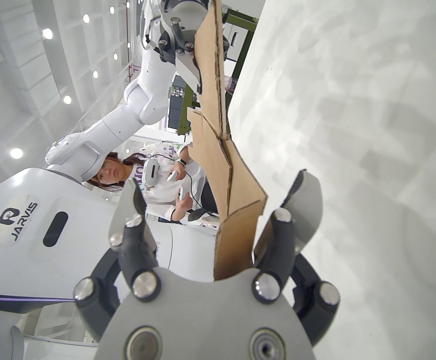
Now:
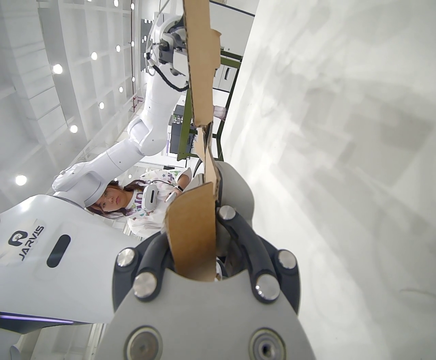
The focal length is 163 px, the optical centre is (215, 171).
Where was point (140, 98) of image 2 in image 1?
[136, 67]
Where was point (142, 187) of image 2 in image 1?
[142, 161]
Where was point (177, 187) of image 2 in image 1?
[180, 161]
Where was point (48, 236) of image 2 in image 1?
[43, 214]
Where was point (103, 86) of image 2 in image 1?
[96, 53]
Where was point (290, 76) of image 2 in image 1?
[330, 30]
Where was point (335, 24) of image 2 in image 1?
out of view
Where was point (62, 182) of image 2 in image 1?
[56, 154]
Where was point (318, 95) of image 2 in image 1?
[374, 53]
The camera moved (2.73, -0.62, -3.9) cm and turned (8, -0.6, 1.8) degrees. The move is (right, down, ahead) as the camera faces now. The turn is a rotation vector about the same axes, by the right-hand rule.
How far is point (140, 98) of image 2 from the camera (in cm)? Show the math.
In image 1: (136, 67)
Lens distortion: small
Corrected for the turn = (136, 67) rotated by (-8, 0.6, -1.8) degrees = (141, 99)
Parallax in x = 141 - 140 = 1 px, too small to triangulate
Depth ~ 630.0 cm
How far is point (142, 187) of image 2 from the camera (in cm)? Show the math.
In image 1: (142, 161)
Lens distortion: small
Corrected for the turn = (142, 161) rotated by (-8, 0.6, -1.8) degrees = (144, 186)
Parallax in x = 144 - 142 = 2 px, too small to triangulate
Depth ~ 98.7 cm
